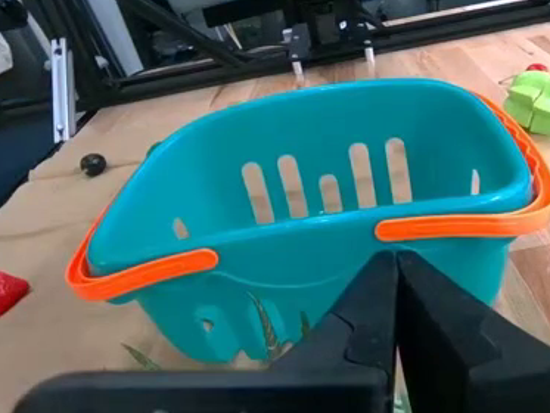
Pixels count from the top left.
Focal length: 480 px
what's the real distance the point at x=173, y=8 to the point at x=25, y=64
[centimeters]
Approximately 97.0 cm.
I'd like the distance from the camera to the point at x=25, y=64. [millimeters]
It's roughly 1832 mm from the lens.
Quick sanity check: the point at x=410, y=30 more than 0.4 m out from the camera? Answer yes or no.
yes
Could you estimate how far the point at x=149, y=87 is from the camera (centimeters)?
Around 77.0 cm.
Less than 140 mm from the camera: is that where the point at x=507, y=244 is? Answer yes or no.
no
